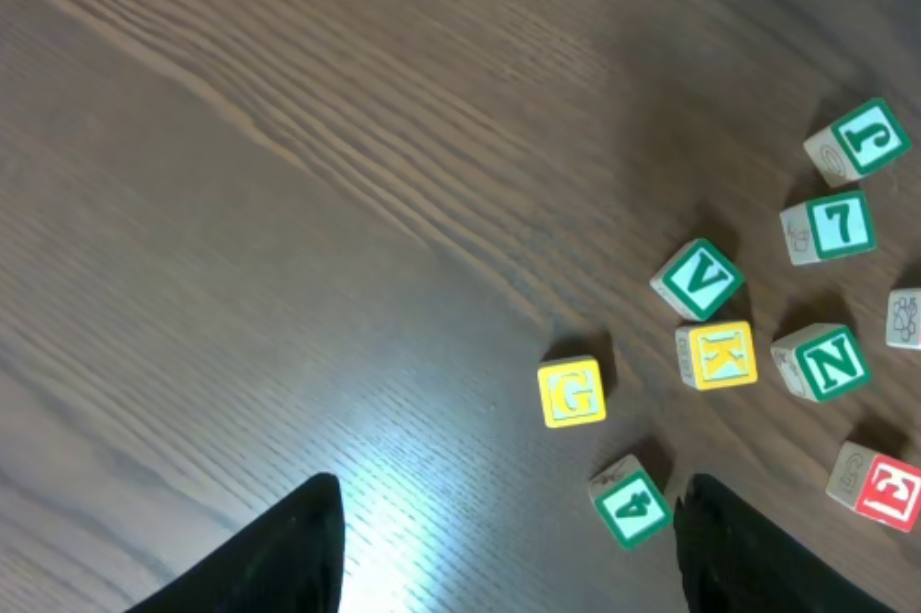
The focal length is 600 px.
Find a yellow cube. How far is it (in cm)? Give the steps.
Position in the image: (571, 401)
Edges: (566, 360), (577, 425)
Size in pixels = √((577 - 566)² + (425 - 360)²) = 66 px
Physical size ≈ 3.2 cm
Depth = focal length · physical size / size in pixels = 600 · 3.2 / 66 = 29.1 cm
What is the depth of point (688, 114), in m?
0.324
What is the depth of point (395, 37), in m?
0.333
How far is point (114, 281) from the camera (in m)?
0.337
